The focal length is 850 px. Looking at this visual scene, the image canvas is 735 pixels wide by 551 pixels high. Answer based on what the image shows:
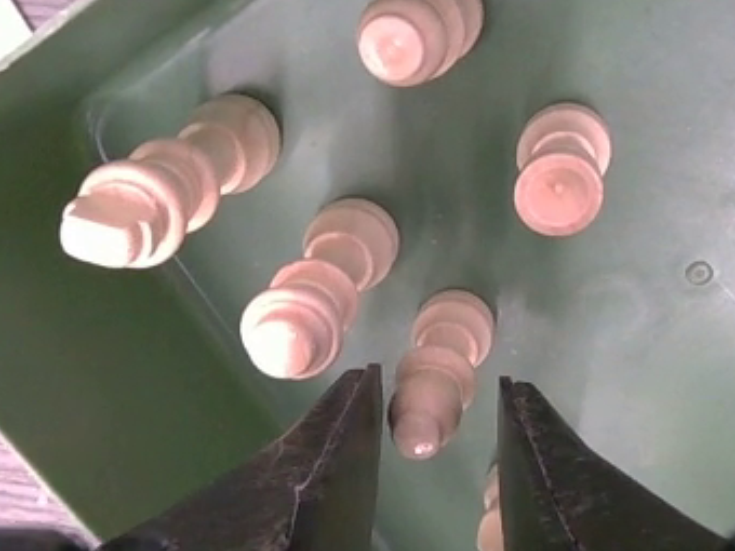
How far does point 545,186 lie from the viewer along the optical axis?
125 millimetres

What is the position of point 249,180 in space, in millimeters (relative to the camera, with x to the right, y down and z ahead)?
(-21, -17, 158)

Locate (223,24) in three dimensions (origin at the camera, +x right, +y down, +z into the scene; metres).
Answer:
(-0.026, -0.046, 0.159)

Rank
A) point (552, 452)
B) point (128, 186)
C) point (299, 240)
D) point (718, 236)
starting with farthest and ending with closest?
1. point (299, 240)
2. point (718, 236)
3. point (128, 186)
4. point (552, 452)

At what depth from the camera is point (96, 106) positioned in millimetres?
168

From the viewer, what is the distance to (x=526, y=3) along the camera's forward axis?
5.69 inches

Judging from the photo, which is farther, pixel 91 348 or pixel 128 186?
pixel 91 348

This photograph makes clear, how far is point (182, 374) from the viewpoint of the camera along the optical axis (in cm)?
17.0

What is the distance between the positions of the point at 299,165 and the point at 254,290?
0.03 m

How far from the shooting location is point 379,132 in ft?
0.53

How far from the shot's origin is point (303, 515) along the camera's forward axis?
0.278 feet

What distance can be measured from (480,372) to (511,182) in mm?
42

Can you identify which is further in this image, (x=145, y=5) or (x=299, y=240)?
(x=299, y=240)

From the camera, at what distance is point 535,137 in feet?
0.47

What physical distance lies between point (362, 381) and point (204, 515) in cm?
5.7

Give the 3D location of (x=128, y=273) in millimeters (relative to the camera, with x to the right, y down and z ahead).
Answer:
(-46, 0, 171)

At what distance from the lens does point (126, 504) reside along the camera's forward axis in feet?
0.47

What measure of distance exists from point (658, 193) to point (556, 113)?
0.085ft

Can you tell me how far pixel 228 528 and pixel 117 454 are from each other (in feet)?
0.24

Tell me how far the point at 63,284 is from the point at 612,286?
0.10 meters

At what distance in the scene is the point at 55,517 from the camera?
22.3 centimetres

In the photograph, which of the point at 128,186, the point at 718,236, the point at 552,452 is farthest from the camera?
the point at 718,236
